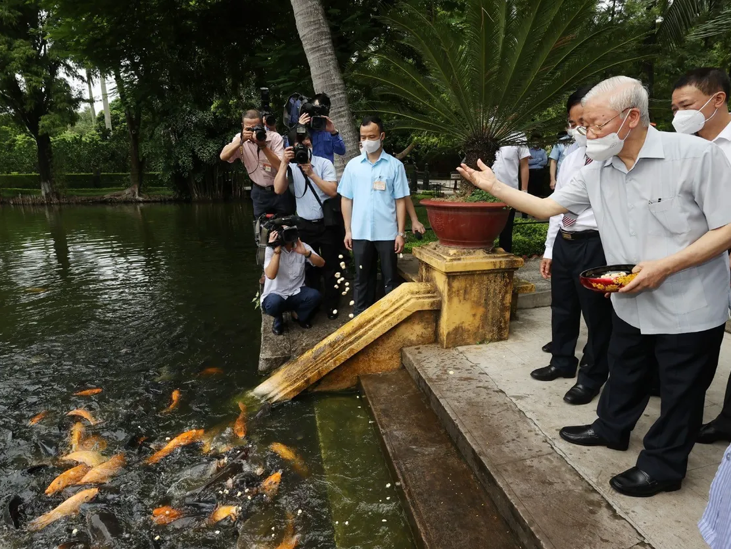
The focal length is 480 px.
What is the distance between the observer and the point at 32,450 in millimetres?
3582

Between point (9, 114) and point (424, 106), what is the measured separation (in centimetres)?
2812

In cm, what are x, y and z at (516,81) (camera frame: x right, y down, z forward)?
(139, -178, 444)

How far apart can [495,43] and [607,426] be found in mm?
3425

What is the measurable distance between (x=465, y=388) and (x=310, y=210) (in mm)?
2705

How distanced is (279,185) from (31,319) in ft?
14.1

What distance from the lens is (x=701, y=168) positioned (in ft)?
6.41

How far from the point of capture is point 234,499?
289 cm

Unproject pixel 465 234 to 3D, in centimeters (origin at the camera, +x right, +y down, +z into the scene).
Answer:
(79, -32, 380)

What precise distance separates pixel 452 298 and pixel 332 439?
142 cm

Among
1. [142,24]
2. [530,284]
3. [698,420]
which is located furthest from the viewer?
[142,24]

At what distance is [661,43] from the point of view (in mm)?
5024

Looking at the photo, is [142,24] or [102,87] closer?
[142,24]

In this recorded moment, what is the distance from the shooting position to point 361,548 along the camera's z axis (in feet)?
8.10

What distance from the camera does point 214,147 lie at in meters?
23.6

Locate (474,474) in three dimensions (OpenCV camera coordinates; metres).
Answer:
(0.61, 1.12, 2.70)

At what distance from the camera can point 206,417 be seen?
3.92 metres

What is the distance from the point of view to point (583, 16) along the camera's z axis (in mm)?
4147

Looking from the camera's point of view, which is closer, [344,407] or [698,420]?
[698,420]

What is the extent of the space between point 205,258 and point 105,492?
7.89m

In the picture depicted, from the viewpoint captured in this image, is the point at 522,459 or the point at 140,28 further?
the point at 140,28

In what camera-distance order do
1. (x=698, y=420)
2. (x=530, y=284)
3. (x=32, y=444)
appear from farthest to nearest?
1. (x=530, y=284)
2. (x=32, y=444)
3. (x=698, y=420)

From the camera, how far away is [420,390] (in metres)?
3.70
